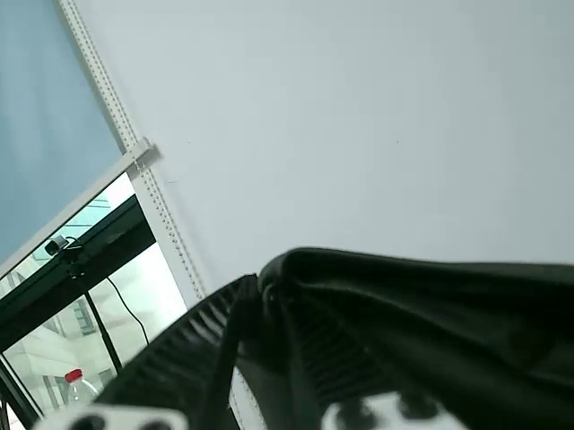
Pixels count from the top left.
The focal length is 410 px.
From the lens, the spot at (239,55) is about 25 in away.
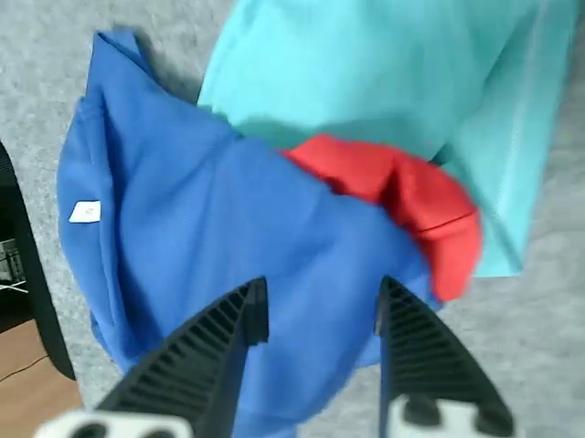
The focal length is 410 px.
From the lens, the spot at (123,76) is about 9 in away.
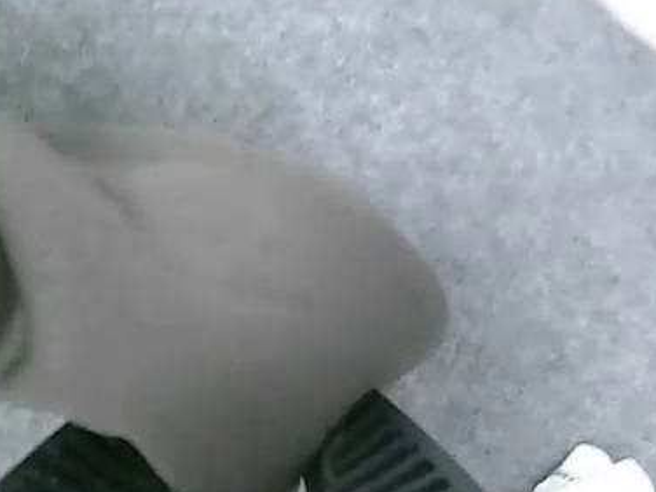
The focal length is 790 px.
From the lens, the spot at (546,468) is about 16 in away.
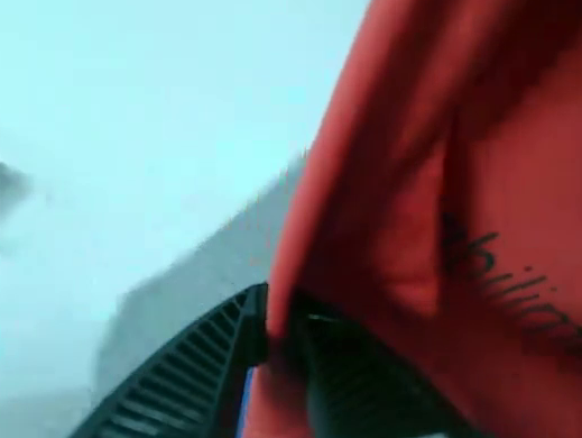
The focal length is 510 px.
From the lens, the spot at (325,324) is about 5 in away.
